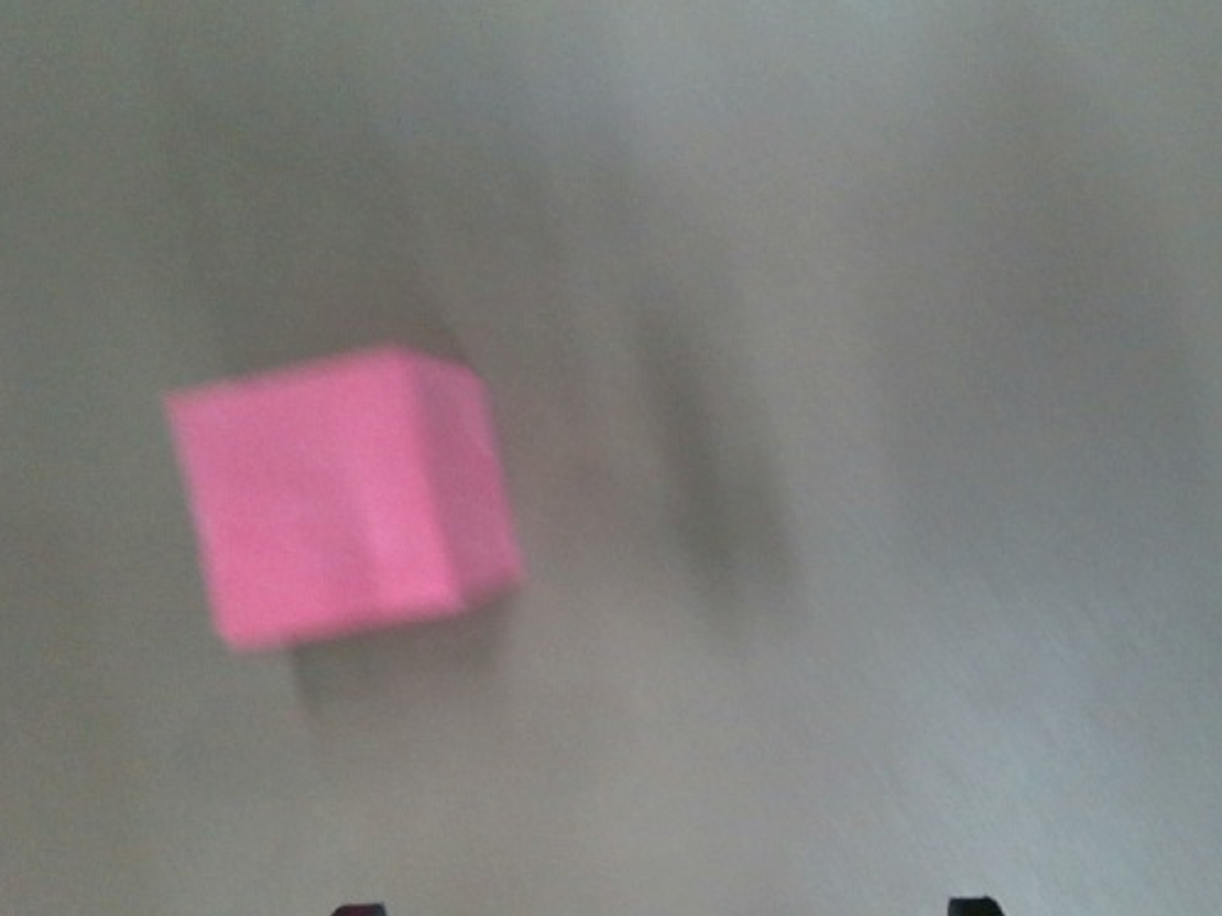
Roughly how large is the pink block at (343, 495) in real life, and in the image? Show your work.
Real size ≈ 7.9 cm
Edge pixels: (196, 528), (497, 462)
Size in pixels = sqrt((497 - 196)^2 + (528 - 462)^2) = 308 px
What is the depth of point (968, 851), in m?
0.284
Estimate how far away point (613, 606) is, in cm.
28.1
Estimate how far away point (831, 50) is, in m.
0.264
